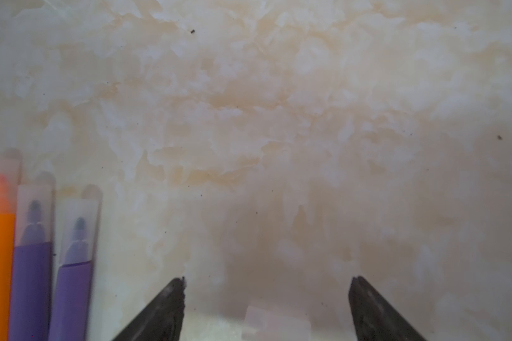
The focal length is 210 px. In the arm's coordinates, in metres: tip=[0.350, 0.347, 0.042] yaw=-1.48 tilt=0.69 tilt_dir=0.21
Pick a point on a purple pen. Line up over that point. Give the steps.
Purple pen: pixel (73, 280)
Spot straight below the gripper: (271, 273)
Gap right in the image ≈ -0.116 m
Gap up in the image ≈ -0.006 m
Image right, in the arm's axes = (cos(yaw), sin(yaw)) = (cos(-1.48), sin(-1.48)) = (0.091, -0.996)
Image up, in the arm's axes = (-sin(yaw), cos(yaw)) = (0.996, 0.091)
Move = gap right · image right + gap up · image up = -0.116 · (0.091, -0.996) + (-0.006) · (0.996, 0.091) = (-0.017, 0.115) m
New position = tip + move = (0.350, 0.347) + (-0.017, 0.115) = (0.333, 0.462) m
Length of the move = √((-0.017)² + 0.115²) = 0.116 m
Lined up before moving (within 0.02 m)? 0.116 ≥ 0.02, so no
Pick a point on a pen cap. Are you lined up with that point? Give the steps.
Pen cap: pixel (77, 234)
Spot straight below the gripper: (271, 273)
Gap right in the image ≈ -0.122 m
Gap up in the image ≈ 0.019 m
Image right, in the arm's axes = (cos(yaw), sin(yaw)) = (cos(-1.48), sin(-1.48)) = (0.091, -0.996)
Image up, in the arm's axes = (-sin(yaw), cos(yaw)) = (0.996, 0.091)
Move = gap right · image right + gap up · image up = -0.122 · (0.091, -0.996) + 0.019 · (0.996, 0.091) = (0.008, 0.123) m
New position = tip + move = (0.350, 0.347) + (0.008, 0.123) = (0.358, 0.470) m
Length of the move = √(0.008² + 0.123²) = 0.123 m
Lined up (within 0.02 m)? 0.123 ≥ 0.02, so no
